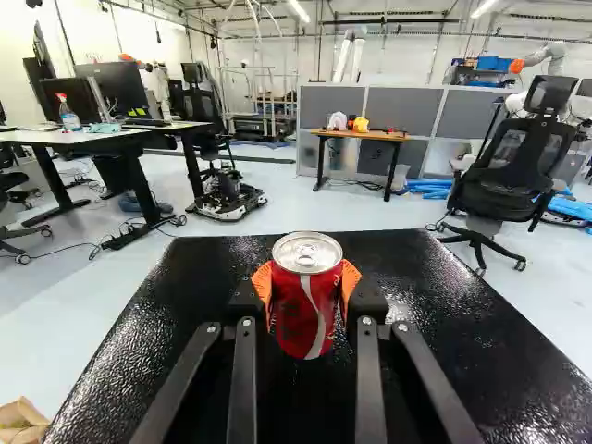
Q1. From where this photo was taken, how far away is the red drink can @ [305, 310]? (Unit: mm)
A1. 164 millimeters.

Q2. Please tell me the depth of the spot at pixel [511, 176] as seen from the camera. (Unit: mm)
A2. 1314 millimeters.

Q3. How much more remote from the camera is the black office chair @ [518, 162] than the spot at pixel [455, 290]? (Unit: mm)
A3. 963 millimeters.

